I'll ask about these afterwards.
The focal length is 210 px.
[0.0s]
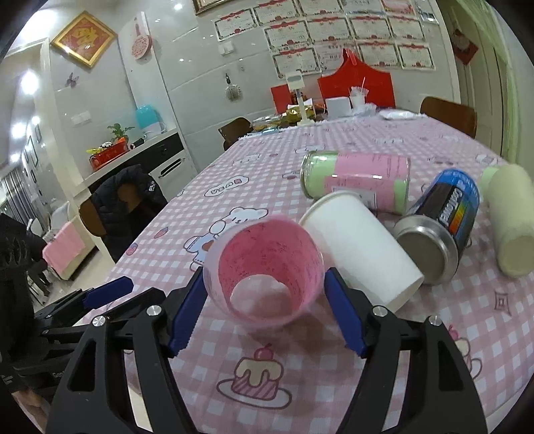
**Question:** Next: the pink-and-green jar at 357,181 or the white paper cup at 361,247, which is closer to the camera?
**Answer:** white paper cup

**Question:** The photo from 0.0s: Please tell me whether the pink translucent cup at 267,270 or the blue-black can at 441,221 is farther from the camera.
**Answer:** pink translucent cup

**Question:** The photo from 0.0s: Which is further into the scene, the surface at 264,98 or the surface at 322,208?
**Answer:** surface at 264,98

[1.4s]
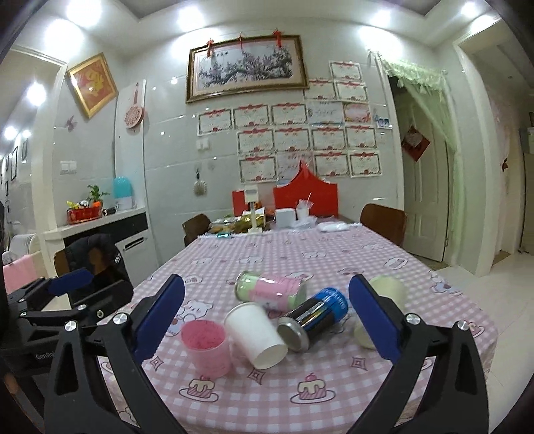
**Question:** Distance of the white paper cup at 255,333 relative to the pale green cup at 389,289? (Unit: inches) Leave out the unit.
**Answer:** 8.5

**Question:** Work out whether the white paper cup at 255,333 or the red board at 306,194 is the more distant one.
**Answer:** red board

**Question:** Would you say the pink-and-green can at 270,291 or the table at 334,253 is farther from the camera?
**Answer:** table

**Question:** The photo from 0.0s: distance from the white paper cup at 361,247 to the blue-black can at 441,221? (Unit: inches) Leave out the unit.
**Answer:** 2.5

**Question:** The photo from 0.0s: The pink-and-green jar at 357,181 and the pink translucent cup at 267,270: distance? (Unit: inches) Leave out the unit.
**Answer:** 5.5

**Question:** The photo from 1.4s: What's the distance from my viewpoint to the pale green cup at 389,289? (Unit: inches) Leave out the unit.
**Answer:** 10.7

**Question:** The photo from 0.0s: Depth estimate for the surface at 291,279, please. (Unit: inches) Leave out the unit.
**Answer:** 5.7

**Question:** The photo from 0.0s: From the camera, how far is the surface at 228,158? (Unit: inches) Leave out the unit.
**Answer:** 24.0

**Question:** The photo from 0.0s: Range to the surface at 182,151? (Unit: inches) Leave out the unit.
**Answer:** 57.1

